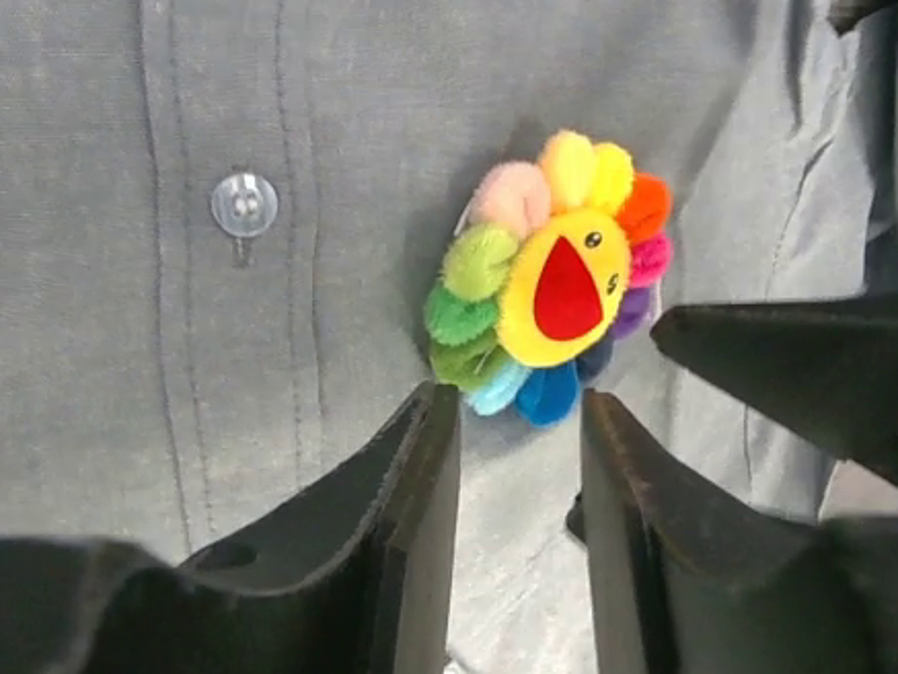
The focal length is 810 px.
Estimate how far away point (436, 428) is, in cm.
12.3
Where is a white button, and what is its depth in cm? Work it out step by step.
Location: (243, 202)
Opposite edges: (212, 205), (278, 205)
Apparent size = 278 - 212 = 66 px
Real size ~ 1.1 cm
Distance = focal length * real size / apparent size = 810 * 1.1 / 66 = 13.5 cm
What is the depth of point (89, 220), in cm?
12.8
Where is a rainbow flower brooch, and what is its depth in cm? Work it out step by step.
Location: (559, 253)
Opposite edges: (489, 413), (612, 144)
Apparent size = sqrt((612 - 489)**2 + (413 - 144)**2) = 296 px
Real size ~ 7.0 cm
Distance = focal length * real size / apparent size = 810 * 7.0 / 296 = 19.2 cm
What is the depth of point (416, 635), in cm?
9.3
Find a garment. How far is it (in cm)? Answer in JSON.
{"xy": [354, 7], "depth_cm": 14.8}
